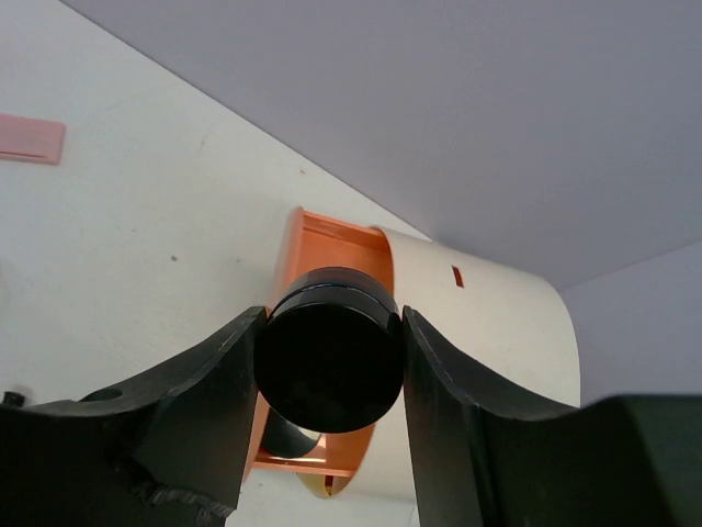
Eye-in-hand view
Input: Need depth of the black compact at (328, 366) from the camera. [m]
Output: 0.13m
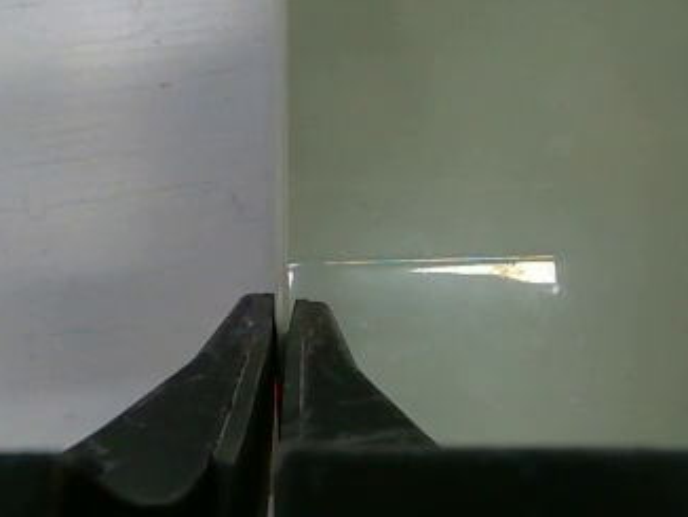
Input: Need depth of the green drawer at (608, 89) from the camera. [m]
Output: 0.20m
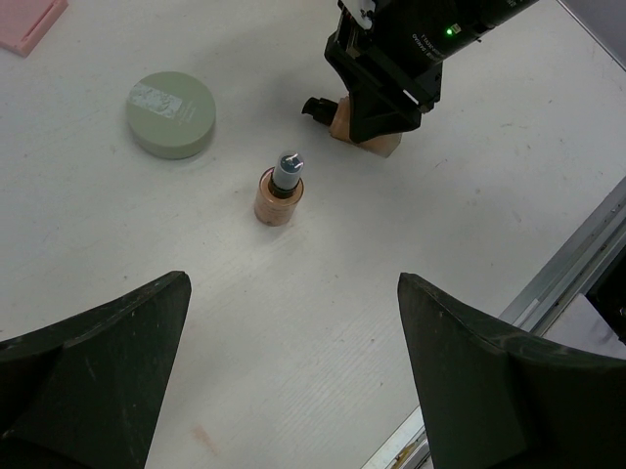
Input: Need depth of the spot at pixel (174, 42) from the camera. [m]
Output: 0.39m
